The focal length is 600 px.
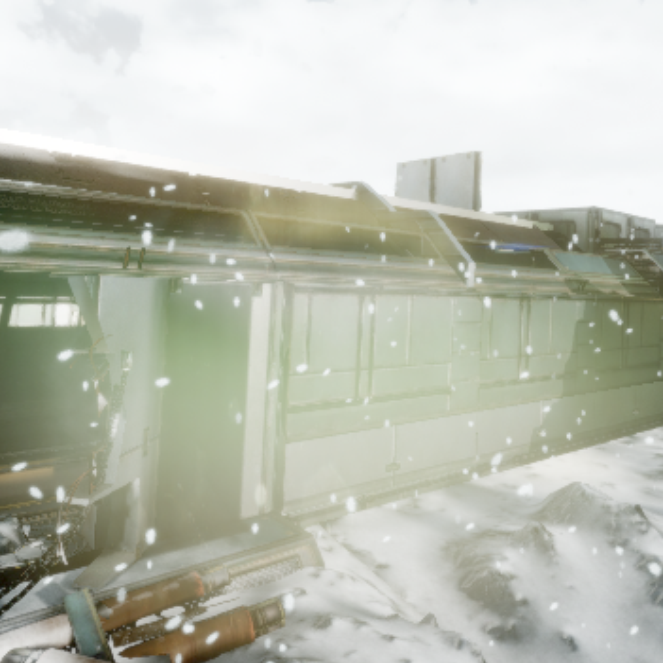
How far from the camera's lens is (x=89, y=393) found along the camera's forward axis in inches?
530

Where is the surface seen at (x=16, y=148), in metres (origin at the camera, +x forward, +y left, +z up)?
(7.60, 4.06, 2.39)

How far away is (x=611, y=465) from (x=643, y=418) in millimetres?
3108

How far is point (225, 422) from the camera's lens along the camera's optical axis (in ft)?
22.7

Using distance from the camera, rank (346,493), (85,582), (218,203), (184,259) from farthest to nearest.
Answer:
(218,203) → (346,493) → (184,259) → (85,582)

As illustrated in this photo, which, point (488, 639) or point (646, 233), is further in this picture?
point (646, 233)

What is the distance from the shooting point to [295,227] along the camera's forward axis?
13052 mm

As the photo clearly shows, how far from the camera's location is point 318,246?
51.1 feet

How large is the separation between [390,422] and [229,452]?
2.36 m

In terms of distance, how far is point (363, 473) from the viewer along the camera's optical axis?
26.7 feet

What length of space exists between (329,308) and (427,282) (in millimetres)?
2214

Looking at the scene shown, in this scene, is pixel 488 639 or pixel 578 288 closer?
pixel 488 639

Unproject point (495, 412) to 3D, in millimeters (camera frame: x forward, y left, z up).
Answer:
(9865, -2637, -1228)

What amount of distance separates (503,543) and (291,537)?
7.83ft

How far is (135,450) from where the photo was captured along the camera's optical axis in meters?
5.87

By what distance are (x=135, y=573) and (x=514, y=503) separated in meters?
5.17

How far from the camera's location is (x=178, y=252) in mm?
6733

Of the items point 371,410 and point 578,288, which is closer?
point 371,410

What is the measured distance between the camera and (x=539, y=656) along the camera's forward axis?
597cm

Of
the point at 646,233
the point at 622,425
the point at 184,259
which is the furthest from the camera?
the point at 646,233

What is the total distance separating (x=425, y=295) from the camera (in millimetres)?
8569

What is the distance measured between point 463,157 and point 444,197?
4.59 ft

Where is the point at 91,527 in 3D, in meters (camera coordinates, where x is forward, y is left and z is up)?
(6.38, 2.38, -1.90)
